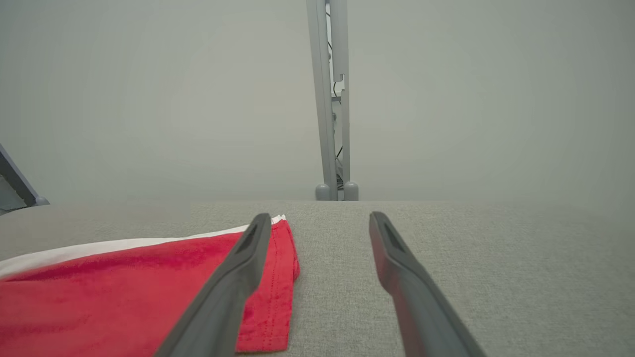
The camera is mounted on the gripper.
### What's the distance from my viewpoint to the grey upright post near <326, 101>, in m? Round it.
0.56 m

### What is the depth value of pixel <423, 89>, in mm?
514 mm

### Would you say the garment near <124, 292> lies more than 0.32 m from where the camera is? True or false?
false

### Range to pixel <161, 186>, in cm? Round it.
72 cm

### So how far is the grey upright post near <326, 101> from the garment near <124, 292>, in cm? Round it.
50 cm

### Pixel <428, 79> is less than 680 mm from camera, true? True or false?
true

